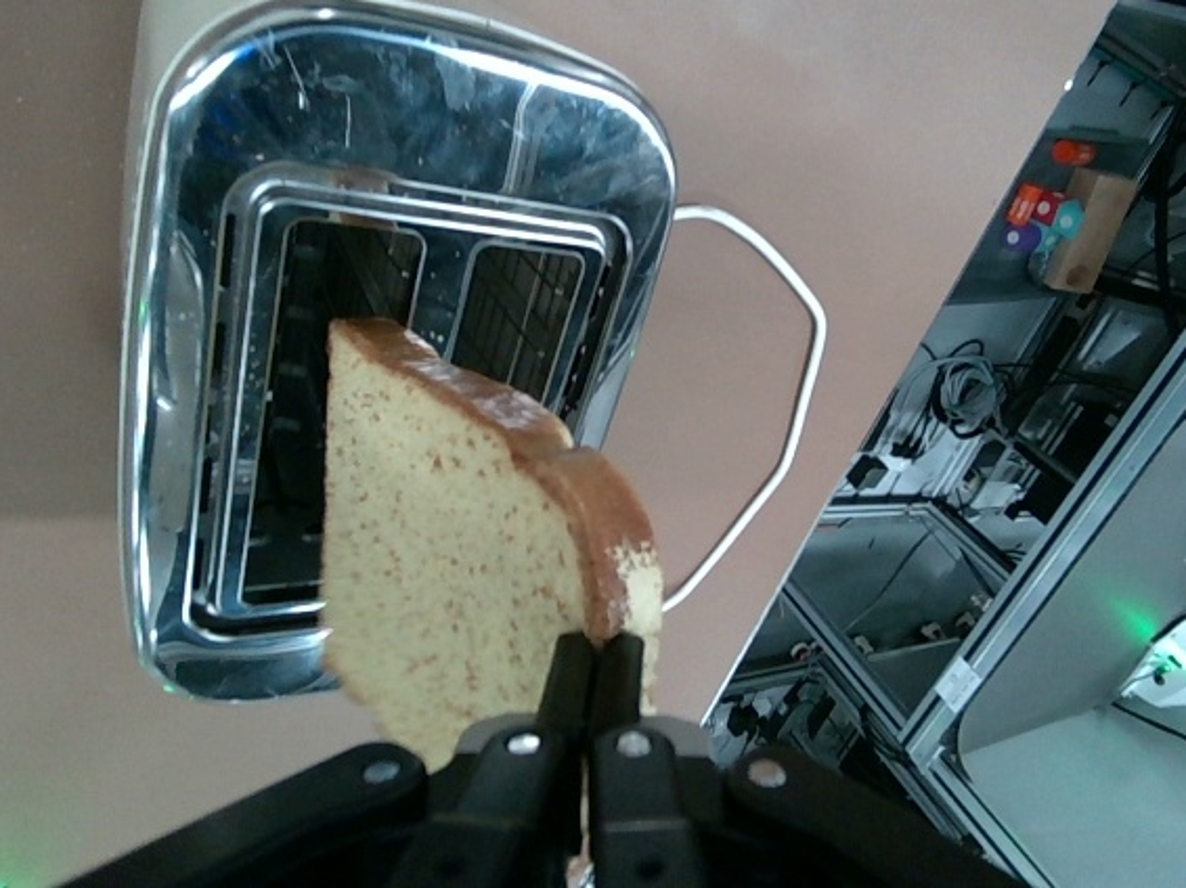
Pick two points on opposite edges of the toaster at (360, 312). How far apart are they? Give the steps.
Physical size ≈ 15.7 cm
Endpoints: (125, 308), (643, 319)
Size in pixels = √((643 − 125)² + (319 − 308)²) = 518 px
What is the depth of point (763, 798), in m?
0.104
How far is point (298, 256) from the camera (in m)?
0.229
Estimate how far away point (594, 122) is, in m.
0.244
